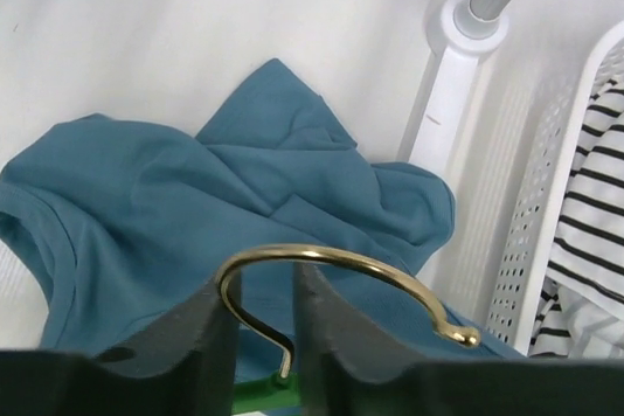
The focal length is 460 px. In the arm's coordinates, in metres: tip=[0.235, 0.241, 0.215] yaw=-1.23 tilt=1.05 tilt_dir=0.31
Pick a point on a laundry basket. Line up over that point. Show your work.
Laundry basket: at (622, 54)
Going straight down, the gripper lands at: (257, 276)
Offset right in the image ≈ 0.267 m
Offset up in the image ≈ 0.162 m
Image right, in the arm's axes = (cos(yaw), sin(yaw)) = (cos(-1.23), sin(-1.23)) = (0.334, -0.942)
Image up, in the arm's axes = (-sin(yaw), cos(yaw)) = (0.942, 0.334)
Move = offset right * image right + offset up * image up = 0.267 * (0.334, -0.942) + 0.162 * (0.942, 0.334) = (0.242, -0.197) m
Target = tip + move = (0.235, 0.241) + (0.242, -0.197) = (0.477, 0.044) m
Length of the move = sqrt(0.242^2 + (-0.197)^2) = 0.312 m
Lined up before moving (within 0.02 m)? 0.312 >= 0.02, so no
